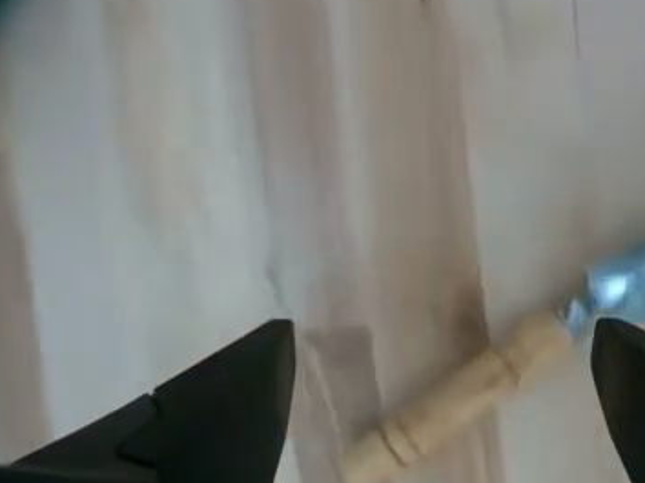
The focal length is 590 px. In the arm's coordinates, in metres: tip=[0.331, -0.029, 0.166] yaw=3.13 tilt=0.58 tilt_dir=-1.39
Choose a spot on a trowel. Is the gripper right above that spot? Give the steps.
Trowel: at (536, 361)
Where the gripper would land: (460, 366)
Offset right in the image ≈ 0.030 m
Offset up in the image ≈ 0.002 m
Image right, in the arm's axes = (cos(yaw), sin(yaw)) = (cos(3.13), sin(3.13)) = (-1.000, 0.012)
Image up, in the arm's axes = (-sin(yaw), cos(yaw)) = (-0.012, -1.000)
Move = offset right × image right + offset up × image up = 0.030 × (-1.000, 0.012) + 0.002 × (-0.012, -1.000) = (-0.030, -0.002) m
Target = tip + move = (0.331, -0.029) + (-0.030, -0.002) = (0.301, -0.031) m
Length of the move = √((-0.030)² + (-0.002)²) = 0.030 m
Lined up (within 0.02 m)? 0.030 ≥ 0.02, so no
